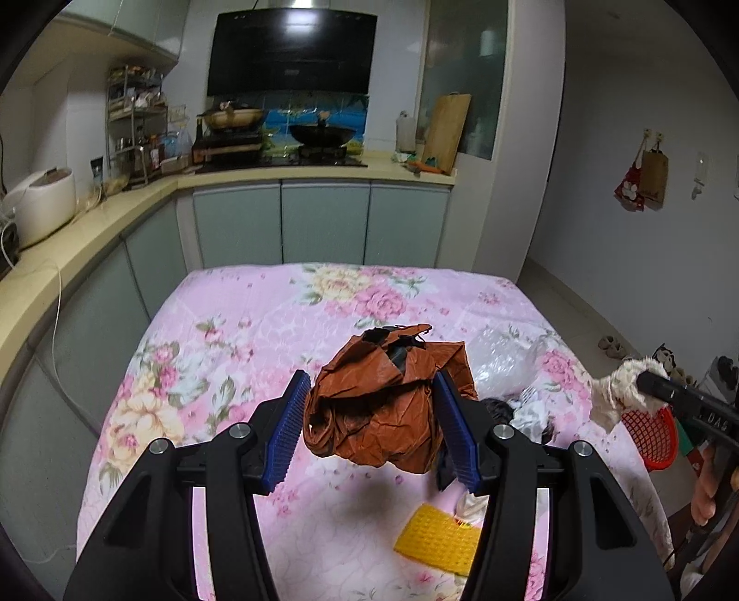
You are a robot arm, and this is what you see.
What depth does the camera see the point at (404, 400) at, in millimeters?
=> About 102 millimeters
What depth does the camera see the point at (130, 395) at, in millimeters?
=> About 231 millimeters
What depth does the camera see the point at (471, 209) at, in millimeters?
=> About 1074 millimeters
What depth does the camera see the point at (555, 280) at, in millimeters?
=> About 2070 millimeters
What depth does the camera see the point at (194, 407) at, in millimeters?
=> About 246 millimeters
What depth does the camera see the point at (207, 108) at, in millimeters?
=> About 1054 millimeters
